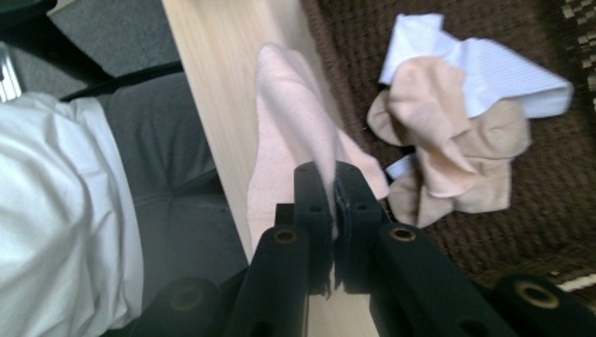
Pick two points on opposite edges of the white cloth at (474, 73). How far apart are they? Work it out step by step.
Actual size ≈ 19.0 cm
Edge pixels: (390, 41), (566, 109)
Apparent size = sqrt((566 - 390)^2 + (109 - 41)^2) = 189 px
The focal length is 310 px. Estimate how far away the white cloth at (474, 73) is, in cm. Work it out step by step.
Depth = focal length * actual size / apparent size = 310 * 19.0 / 189 = 31.2 cm
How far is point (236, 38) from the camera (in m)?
0.371
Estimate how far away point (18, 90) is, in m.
1.164
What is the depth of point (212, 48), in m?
0.374
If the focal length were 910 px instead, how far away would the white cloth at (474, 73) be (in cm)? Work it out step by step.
Depth = focal length * actual size / apparent size = 910 * 19.0 / 189 = 91.5 cm
